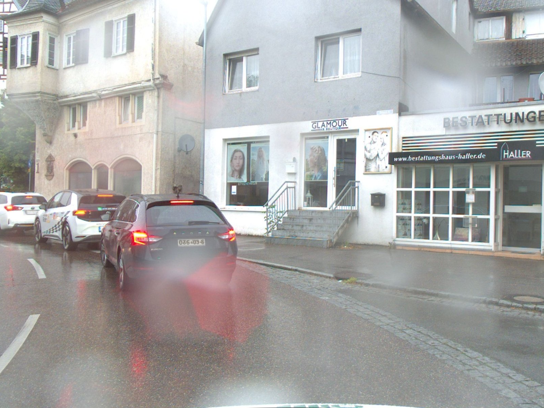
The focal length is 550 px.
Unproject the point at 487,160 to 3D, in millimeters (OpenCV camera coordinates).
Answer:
(5472, -1042, 13758)

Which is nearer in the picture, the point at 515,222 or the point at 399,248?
the point at 399,248

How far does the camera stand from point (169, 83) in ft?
71.5

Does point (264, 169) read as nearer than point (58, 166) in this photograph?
Yes

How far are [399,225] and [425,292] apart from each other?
660cm

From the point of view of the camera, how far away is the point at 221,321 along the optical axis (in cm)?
830

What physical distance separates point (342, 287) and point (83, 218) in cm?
776

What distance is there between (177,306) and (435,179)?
9.01 metres

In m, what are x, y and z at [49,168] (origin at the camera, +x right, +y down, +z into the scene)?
(-10.83, -1.66, 27.18)

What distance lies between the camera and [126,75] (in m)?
22.9

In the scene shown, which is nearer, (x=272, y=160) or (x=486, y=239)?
(x=486, y=239)

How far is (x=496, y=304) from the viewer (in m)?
7.93

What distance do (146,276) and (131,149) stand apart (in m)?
15.9

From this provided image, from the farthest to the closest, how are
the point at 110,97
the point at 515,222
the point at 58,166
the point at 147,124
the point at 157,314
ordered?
the point at 58,166
the point at 110,97
the point at 147,124
the point at 515,222
the point at 157,314

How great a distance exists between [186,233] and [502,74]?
19.6 m

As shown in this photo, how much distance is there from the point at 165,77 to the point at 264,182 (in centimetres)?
646

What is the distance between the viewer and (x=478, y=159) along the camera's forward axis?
13681 millimetres

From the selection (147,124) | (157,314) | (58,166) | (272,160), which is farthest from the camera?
(58,166)

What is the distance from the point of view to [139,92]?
2272 centimetres

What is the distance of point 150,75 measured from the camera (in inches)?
864

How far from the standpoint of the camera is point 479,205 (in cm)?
1463

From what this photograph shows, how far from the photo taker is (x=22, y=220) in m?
18.8

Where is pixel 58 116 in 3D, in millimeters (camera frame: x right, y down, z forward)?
(-10232, -3991, 26709)
